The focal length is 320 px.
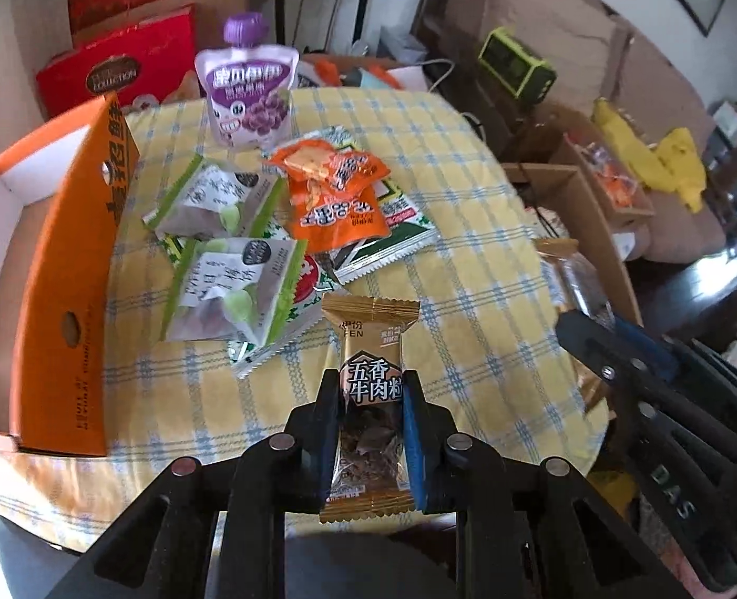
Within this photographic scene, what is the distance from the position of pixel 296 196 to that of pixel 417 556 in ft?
0.744

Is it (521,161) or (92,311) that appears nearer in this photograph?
(92,311)

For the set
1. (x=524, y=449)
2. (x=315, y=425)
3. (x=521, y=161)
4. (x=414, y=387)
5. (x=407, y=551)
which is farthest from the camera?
(x=521, y=161)

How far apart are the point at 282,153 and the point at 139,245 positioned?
0.122 meters

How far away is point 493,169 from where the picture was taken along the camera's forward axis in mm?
277

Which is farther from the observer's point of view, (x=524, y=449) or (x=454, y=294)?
(x=454, y=294)

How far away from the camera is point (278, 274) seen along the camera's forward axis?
158mm

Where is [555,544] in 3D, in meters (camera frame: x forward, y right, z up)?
(0.042, 0.037, -0.049)

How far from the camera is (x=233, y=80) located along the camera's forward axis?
0.589ft

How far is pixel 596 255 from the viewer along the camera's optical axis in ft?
1.376

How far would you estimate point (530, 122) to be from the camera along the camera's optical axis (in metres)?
0.400

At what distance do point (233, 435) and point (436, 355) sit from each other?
0.124 m

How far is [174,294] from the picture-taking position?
159 mm

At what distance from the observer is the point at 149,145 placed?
228mm

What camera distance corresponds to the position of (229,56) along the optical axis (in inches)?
6.48

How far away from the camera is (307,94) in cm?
28.9

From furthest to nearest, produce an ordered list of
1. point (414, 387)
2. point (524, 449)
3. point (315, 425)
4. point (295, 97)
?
1. point (295, 97)
2. point (524, 449)
3. point (414, 387)
4. point (315, 425)

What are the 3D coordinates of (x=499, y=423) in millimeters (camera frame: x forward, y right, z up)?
(172, 78, -74)

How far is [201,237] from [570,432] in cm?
27.0

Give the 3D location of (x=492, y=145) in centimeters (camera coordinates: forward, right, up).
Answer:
(48.4, 21.3, 26.4)

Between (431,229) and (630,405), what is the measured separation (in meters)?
0.167

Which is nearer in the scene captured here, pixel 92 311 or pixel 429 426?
pixel 429 426

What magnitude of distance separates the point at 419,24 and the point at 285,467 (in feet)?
3.622
